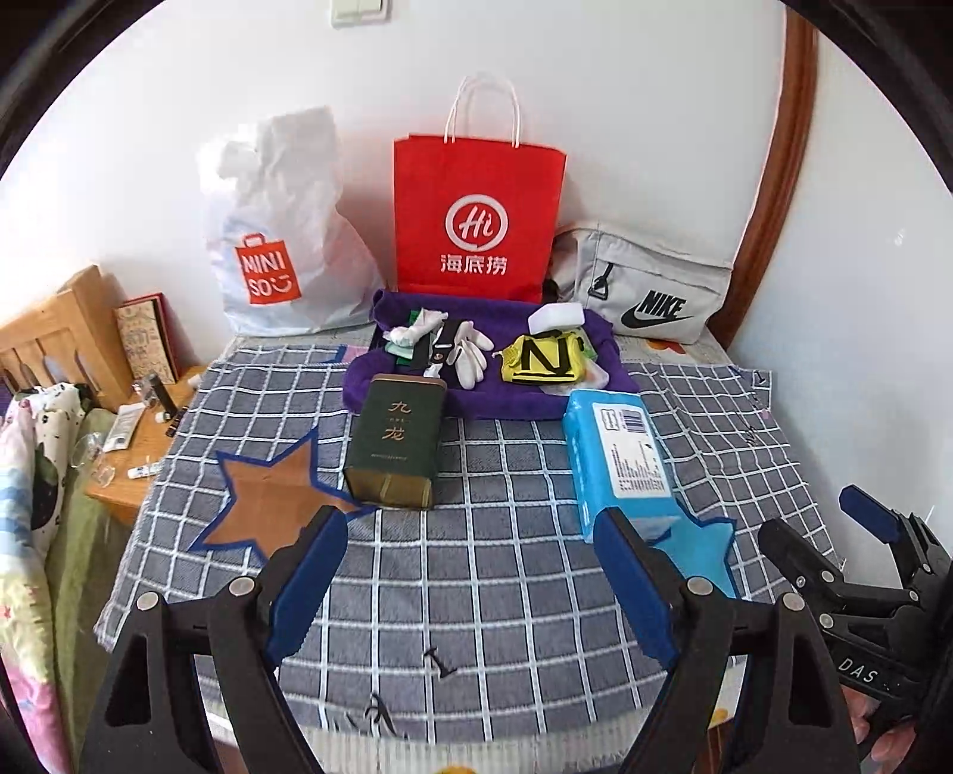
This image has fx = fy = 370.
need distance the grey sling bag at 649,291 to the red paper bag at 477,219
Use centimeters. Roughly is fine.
About 29cm.
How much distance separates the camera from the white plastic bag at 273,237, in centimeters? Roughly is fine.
It's about 35cm away.
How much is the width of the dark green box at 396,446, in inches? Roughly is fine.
About 3in.
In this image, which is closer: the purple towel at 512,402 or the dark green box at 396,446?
The dark green box is nearer the lens.
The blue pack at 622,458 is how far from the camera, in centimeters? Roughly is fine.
Approximately 33cm.
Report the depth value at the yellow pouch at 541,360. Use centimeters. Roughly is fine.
About 46cm.
